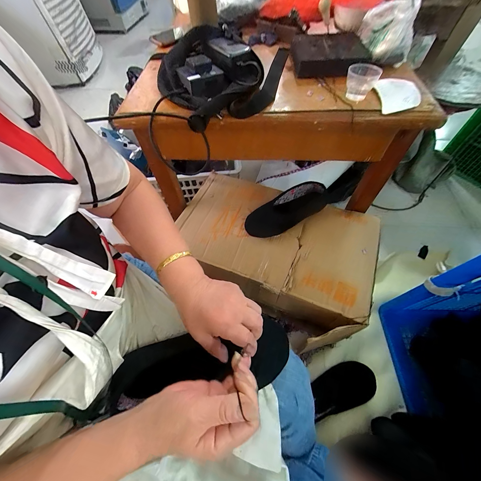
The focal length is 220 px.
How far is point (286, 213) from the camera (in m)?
0.58
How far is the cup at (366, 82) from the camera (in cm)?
41.6
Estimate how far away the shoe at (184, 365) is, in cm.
32.0
